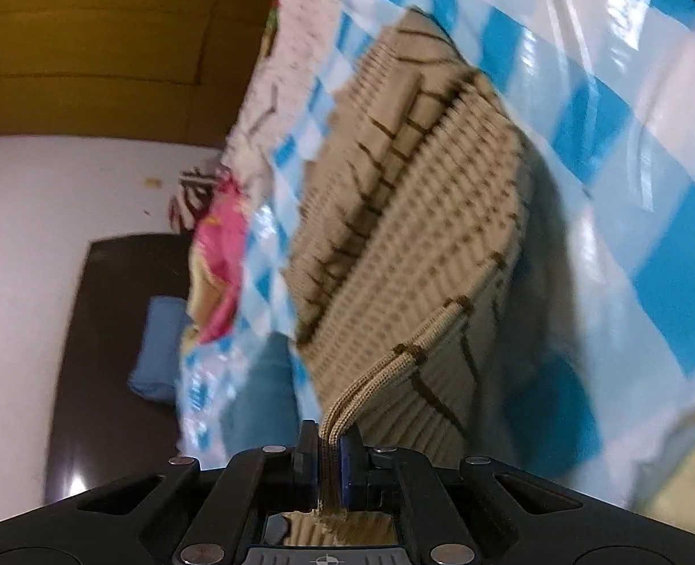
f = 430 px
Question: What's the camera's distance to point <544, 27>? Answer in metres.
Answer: 0.21 m

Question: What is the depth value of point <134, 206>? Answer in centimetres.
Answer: 193 cm

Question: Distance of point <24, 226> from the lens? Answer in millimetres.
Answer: 1593 mm

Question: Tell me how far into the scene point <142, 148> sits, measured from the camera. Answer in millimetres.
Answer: 2247 mm

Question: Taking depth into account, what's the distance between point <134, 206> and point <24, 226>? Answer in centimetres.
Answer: 58 cm

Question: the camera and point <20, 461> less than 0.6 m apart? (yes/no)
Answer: no

